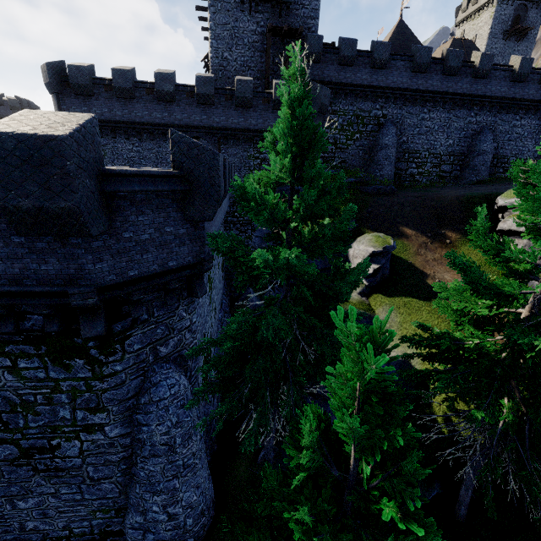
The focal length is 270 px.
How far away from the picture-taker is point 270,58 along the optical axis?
25.1 m

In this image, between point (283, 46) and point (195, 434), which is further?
point (283, 46)

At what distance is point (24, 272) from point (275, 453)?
33.6 feet

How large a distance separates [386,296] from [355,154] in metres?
18.4

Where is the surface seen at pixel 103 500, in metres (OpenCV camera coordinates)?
(-5.62, 7.73, 9.11)

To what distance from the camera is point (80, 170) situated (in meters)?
4.90

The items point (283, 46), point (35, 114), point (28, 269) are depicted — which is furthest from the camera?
point (283, 46)

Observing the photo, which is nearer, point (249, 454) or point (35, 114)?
point (35, 114)

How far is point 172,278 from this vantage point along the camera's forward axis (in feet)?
25.7

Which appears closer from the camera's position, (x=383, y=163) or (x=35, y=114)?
(x=35, y=114)

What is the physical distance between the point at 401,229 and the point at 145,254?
1721 cm

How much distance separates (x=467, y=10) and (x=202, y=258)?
80.3 m

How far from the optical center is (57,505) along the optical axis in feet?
29.5

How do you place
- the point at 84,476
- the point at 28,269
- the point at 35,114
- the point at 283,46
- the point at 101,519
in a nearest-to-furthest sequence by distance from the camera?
1. the point at 35,114
2. the point at 28,269
3. the point at 84,476
4. the point at 101,519
5. the point at 283,46

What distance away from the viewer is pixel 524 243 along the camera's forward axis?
47.8ft

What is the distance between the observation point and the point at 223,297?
23.4 m

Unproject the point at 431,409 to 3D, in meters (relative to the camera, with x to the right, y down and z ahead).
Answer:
(5.95, 5.14, 10.00)

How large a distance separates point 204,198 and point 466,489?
11487 mm

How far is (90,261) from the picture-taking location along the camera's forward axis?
595 centimetres

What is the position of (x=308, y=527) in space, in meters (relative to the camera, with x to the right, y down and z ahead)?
(0.45, 3.10, 3.25)

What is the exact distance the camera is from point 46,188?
4.72m

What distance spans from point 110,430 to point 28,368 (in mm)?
2895

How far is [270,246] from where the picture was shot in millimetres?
8062
